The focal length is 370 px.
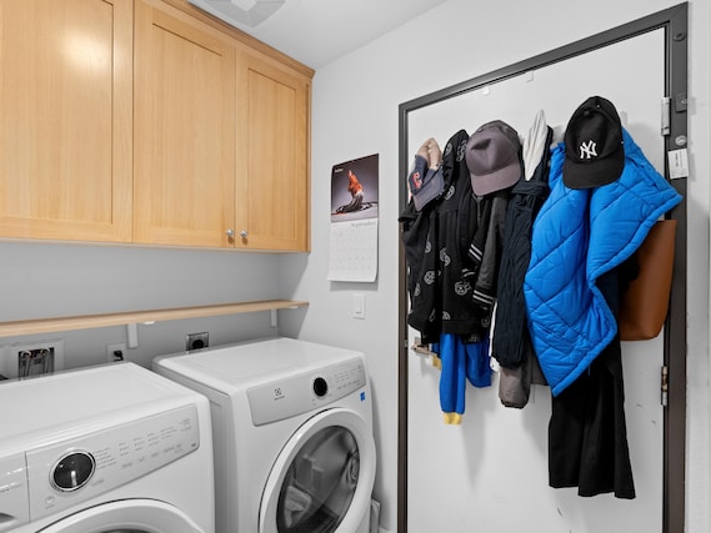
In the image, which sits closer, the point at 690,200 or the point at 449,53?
the point at 690,200

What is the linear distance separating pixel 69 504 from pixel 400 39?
1951mm

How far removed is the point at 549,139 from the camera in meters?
1.20

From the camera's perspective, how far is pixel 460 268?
1.33m

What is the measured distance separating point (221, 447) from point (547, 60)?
5.47ft

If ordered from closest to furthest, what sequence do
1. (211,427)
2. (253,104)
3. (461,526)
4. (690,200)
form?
(690,200) → (211,427) → (461,526) → (253,104)

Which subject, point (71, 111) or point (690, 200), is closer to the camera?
point (690, 200)

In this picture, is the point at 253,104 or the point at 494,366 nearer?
the point at 494,366

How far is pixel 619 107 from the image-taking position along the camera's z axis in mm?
1112

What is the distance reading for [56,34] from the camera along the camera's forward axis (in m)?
1.22

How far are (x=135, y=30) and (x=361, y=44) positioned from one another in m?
0.96

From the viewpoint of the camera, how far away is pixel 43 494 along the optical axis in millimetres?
792

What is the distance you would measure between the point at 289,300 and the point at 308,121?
1.01 metres

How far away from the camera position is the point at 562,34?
4.03ft

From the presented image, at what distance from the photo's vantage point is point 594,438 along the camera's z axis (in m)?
1.05

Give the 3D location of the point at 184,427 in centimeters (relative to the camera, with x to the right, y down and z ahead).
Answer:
(-48, 45, 104)

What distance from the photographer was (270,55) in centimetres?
182

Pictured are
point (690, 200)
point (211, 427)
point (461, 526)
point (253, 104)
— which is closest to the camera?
point (690, 200)

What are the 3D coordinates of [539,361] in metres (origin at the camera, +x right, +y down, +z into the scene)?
(0.55, 0.28, 1.10)

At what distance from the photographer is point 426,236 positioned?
1.45 metres

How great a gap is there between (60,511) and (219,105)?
59.1 inches

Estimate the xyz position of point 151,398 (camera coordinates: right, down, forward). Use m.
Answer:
(-0.60, 0.39, 1.09)

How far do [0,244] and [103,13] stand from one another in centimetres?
91
